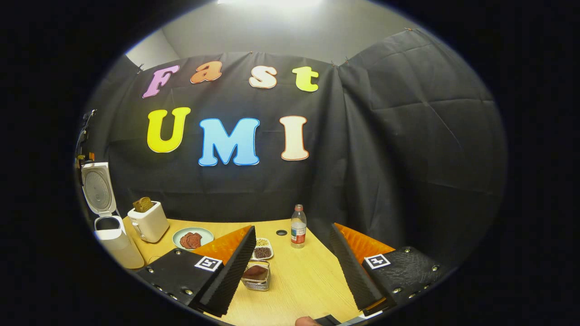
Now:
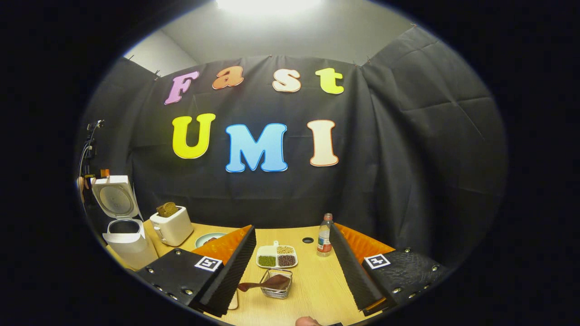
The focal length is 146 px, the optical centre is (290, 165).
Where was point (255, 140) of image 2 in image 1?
[228, 134]
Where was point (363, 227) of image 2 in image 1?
[335, 219]
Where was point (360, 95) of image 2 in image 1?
[333, 94]
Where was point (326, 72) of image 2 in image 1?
[303, 70]
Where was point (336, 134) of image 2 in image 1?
[308, 130]
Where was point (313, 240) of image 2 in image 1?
[287, 232]
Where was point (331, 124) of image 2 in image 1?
[303, 120]
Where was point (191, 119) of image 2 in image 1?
[167, 112]
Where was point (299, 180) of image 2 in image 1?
[270, 174]
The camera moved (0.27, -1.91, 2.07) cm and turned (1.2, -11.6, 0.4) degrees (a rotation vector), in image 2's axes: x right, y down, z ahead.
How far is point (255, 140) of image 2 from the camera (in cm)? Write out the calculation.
Same point in image 1: (228, 134)
Lens distortion: too large to triangulate
Depth by eye ≈ 78.1 cm
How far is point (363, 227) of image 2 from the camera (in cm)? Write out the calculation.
Same point in image 1: (335, 219)
Lens distortion: too large to triangulate
Depth by eye ≈ 70.1 cm
